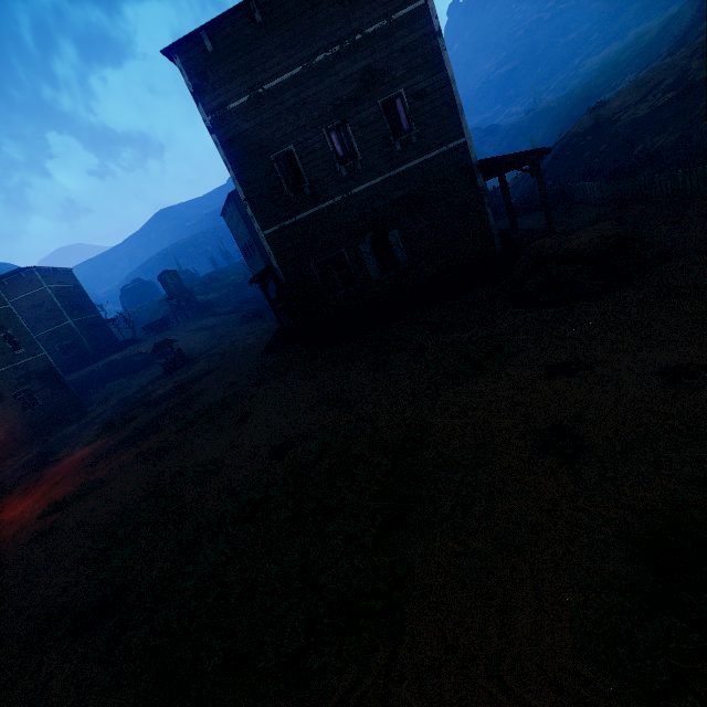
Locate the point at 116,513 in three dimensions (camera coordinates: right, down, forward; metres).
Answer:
(-6.00, 4.04, 8.95)

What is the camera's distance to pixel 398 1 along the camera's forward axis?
10.7m

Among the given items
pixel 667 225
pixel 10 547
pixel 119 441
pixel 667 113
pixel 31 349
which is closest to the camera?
pixel 10 547

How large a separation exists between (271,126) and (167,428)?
11645mm

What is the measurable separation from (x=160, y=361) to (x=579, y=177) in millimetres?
36762

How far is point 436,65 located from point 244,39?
616cm

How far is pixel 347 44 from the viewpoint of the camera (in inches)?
439

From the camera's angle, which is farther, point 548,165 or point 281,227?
point 548,165

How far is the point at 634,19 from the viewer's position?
69.2 m

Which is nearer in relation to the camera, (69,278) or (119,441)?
(119,441)

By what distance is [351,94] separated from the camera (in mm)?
11594

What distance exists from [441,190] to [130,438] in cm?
1553

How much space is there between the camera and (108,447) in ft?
48.1

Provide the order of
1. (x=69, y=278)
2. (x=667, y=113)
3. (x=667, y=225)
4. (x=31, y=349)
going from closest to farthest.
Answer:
(x=667, y=225), (x=667, y=113), (x=31, y=349), (x=69, y=278)

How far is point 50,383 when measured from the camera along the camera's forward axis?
26625 mm

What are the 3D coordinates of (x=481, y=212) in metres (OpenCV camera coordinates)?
(4.56, -5.04, 12.64)

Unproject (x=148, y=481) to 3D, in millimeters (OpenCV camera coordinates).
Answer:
(-5761, 3587, 9938)

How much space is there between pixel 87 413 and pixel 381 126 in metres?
26.1

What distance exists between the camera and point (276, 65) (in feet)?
37.4

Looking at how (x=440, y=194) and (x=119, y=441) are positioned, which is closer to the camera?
(x=440, y=194)

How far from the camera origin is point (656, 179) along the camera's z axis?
1308cm

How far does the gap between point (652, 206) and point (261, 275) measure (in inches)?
627

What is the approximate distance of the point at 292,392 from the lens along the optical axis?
11375 millimetres
